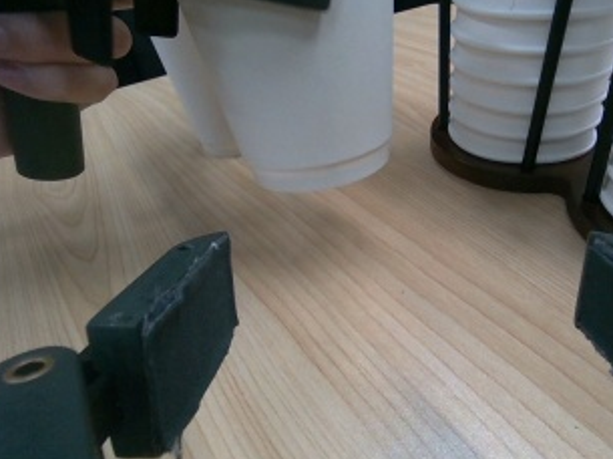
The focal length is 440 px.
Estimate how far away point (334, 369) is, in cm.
16.1
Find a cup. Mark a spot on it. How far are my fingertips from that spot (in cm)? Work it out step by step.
Where the fingertips would meet: at (401, 254), depth: about 11.2 cm
Cup: at (298, 61), depth: about 14.1 cm
Ahead = object depth - fingertip depth = 14.1 - 11.2 = 2.9 cm
Right of the fingertips: about -3.1 cm
Down from the fingertips: about -6.1 cm
Distance = sqrt(ahead^2 + right^2 + down^2) = sqrt(2.9^2 + (-3.1)^2 + (-6.1)^2) = 7.4 cm
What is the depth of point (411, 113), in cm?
32.5
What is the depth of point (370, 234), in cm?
22.0
